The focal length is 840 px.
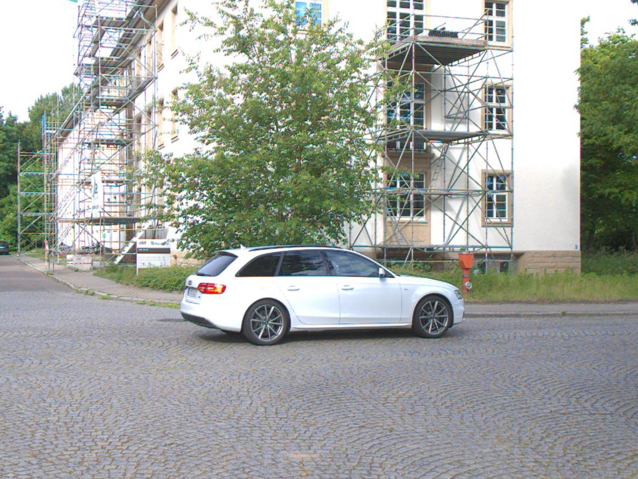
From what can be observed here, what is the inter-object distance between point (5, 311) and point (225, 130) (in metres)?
9.76

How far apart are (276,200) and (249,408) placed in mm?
19884

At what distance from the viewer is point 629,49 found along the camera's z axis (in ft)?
91.0

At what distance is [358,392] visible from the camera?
8.62m

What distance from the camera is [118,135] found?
150ft

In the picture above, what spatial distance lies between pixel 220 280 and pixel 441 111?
2426 cm

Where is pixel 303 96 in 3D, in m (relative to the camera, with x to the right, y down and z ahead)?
(-0.53, -4.55, 28.16)

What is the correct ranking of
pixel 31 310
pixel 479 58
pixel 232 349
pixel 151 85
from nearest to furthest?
pixel 232 349
pixel 31 310
pixel 479 58
pixel 151 85

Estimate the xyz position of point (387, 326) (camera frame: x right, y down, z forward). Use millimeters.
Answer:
(1066, 1286, 13257)

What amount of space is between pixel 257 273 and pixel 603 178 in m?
37.4

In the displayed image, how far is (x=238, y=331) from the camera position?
40.2 ft

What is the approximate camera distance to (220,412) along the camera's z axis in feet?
24.4

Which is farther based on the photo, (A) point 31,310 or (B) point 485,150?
(B) point 485,150

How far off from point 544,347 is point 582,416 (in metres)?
4.67

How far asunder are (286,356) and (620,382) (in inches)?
162

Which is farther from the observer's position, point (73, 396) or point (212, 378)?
point (212, 378)

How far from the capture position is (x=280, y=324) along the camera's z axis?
12537 mm

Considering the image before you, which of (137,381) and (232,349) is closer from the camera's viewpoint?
(137,381)

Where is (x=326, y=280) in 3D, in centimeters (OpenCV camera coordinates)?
(11, 60, 1283)

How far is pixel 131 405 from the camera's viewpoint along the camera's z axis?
7660 millimetres

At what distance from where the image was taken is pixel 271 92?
26597 mm

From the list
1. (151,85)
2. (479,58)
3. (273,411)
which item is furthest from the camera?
(151,85)

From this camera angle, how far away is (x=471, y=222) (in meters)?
35.6
